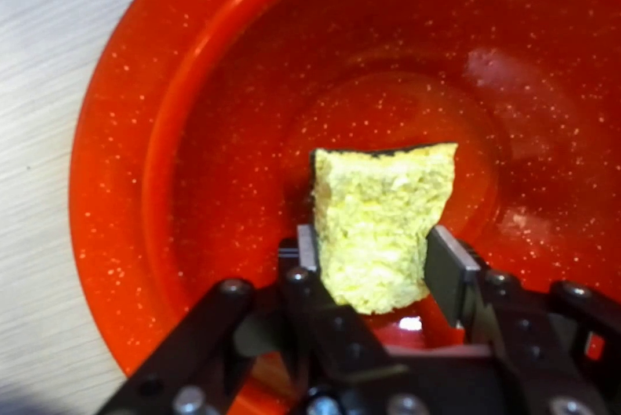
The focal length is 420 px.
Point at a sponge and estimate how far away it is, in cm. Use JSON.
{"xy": [385, 200], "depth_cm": 15.3}
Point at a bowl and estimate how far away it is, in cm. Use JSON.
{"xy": [237, 170], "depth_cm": 17.0}
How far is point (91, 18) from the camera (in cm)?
16.2
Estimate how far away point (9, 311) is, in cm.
20.2
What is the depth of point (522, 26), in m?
0.141
